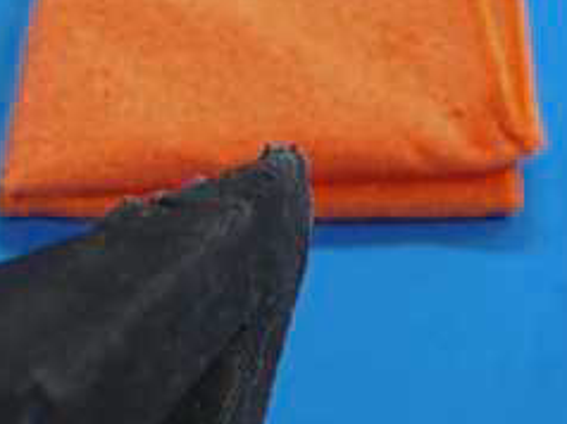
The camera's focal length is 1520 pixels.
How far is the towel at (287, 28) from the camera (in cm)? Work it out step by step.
True span ≈ 14.8 cm
Edges: (26, 26), (527, 31)
Span in the image = √((527 - 26)² + (31 - 26)²) = 501 px
Depth = focal length × true span / span in the image = 1520 × 14.8 / 501 = 44.9 cm
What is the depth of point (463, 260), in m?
0.41
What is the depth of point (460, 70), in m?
0.45
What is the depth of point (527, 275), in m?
0.41
